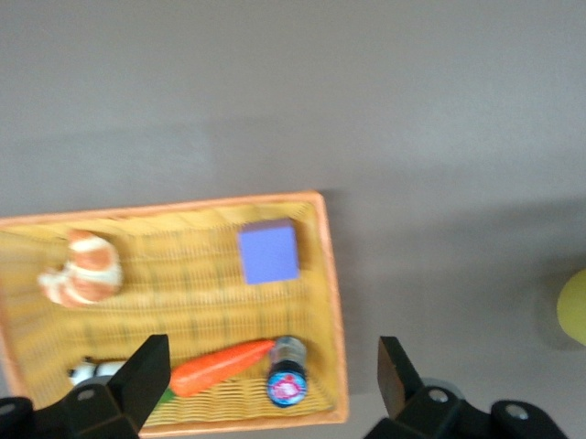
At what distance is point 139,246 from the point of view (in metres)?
0.456

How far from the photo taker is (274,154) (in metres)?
0.446

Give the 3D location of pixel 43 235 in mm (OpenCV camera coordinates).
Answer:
(-311, 15, 433)

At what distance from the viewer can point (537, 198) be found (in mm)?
460

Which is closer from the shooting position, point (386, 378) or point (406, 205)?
point (386, 378)

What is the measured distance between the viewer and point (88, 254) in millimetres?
412

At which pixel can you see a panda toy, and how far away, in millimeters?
(92, 370), 452 millimeters

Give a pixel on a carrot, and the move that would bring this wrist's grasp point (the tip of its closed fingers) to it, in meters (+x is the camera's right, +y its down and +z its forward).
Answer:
(220, 365), offset (-0.087, 0.120, 0.289)

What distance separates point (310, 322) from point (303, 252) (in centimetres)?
9.7

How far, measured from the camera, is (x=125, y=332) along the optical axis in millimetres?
472

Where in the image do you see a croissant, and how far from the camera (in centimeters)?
[81, 270], 41.0 centimeters

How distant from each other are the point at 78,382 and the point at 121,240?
0.192 metres

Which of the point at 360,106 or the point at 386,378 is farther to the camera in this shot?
the point at 360,106

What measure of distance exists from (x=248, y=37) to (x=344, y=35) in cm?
11.6

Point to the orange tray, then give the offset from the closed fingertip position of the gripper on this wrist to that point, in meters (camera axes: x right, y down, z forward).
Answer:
(330,302), offset (0.050, 0.027, 0.236)

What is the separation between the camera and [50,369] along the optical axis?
1.494 feet

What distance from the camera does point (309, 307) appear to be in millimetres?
458

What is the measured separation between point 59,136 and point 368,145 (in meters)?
0.387

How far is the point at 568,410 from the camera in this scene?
1.655 feet

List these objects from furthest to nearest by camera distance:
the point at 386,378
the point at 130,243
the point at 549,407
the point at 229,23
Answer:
the point at 549,407 → the point at 130,243 → the point at 229,23 → the point at 386,378

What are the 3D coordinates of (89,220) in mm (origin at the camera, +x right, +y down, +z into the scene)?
(-235, -3, 401)
